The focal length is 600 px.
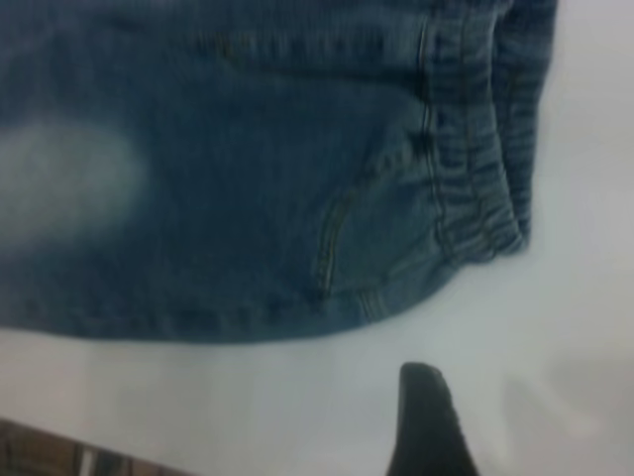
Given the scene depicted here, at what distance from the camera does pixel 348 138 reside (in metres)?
0.385

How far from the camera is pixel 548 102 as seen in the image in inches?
14.19

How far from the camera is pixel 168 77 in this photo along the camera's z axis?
42.9cm

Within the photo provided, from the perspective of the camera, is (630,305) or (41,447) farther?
(41,447)

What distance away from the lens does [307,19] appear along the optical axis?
0.408 m

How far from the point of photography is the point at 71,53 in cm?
45.2

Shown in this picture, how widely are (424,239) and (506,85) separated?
0.344 feet

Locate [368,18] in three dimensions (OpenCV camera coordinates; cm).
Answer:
(3.6, -14.6, 39.3)

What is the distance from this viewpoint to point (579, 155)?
35.0 cm

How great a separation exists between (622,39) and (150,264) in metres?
0.327

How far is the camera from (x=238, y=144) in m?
0.408

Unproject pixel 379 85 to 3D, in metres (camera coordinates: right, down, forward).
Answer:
(0.043, -0.100, 0.383)

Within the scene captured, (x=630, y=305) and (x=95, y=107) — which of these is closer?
(x=630, y=305)

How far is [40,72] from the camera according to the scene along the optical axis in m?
0.456

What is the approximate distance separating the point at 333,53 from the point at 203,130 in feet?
0.335

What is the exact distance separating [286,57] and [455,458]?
35.8cm

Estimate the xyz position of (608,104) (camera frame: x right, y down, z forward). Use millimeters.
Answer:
(171, -80, 351)

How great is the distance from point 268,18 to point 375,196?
150 mm

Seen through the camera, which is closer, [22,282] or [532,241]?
[532,241]

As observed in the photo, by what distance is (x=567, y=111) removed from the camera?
0.356 m

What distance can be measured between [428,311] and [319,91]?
0.160 m
